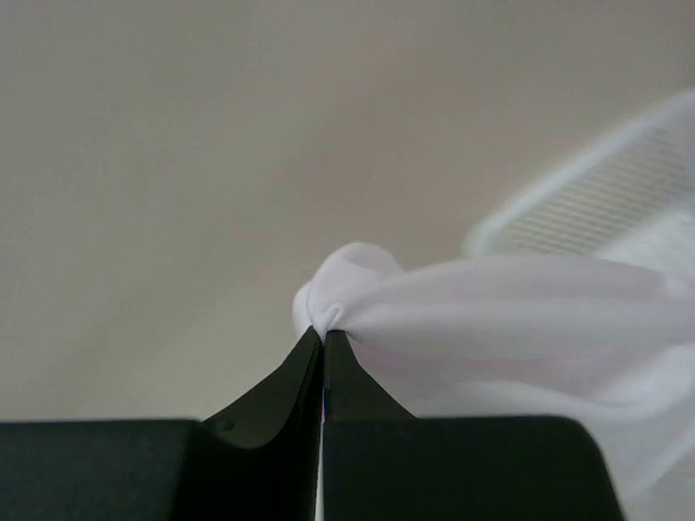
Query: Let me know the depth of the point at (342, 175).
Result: That's 41.4 centimetres.
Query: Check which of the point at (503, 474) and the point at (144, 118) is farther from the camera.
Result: That's the point at (144, 118).
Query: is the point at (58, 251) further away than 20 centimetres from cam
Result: Yep.
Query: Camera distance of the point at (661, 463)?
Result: That's 34.5 centimetres.
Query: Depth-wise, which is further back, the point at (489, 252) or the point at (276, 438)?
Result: The more distant is the point at (489, 252).
